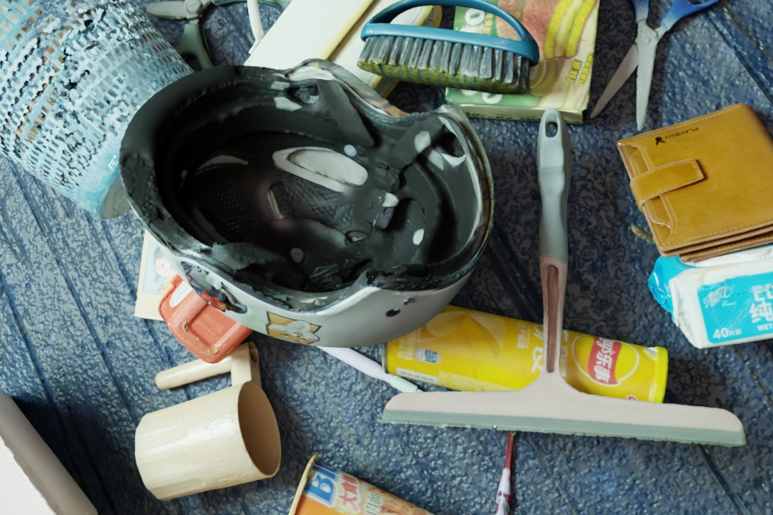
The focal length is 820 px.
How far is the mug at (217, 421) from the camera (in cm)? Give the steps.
Endpoints: (134, 456), (275, 416)
Real span ~ 13.1 cm
Apparent span = sqrt((275 - 134)**2 + (456 - 416)**2) = 147 px
Distance from the camera = focal length * real span / apparent span = 820 * 13.1 / 147 = 73.1 cm
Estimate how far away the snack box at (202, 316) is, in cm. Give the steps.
Endpoints: (162, 297), (233, 350)
Real span ~ 7.7 cm
Apparent span = sqrt((233 - 162)**2 + (350 - 297)**2) = 89 px
Distance from the camera = focal length * real span / apparent span = 820 * 7.7 / 89 = 70.9 cm
